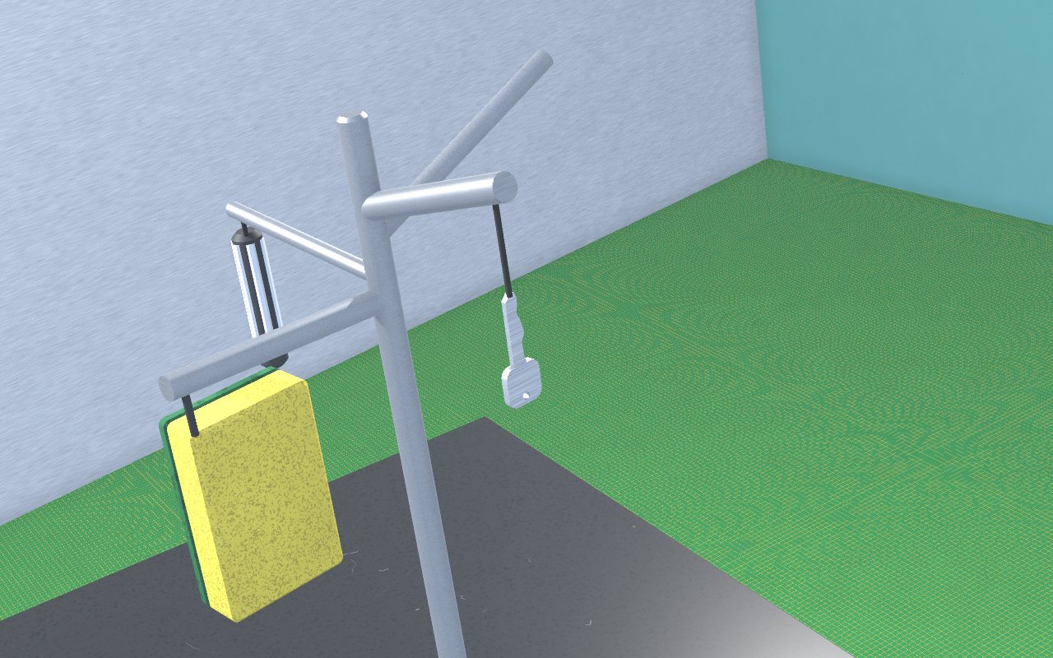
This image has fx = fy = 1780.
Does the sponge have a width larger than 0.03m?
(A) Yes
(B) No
(A)
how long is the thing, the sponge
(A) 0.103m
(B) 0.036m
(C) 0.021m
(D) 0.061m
(A)
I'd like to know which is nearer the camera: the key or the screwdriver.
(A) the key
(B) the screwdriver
(A)
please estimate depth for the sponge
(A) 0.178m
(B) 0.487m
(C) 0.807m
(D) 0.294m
(C)
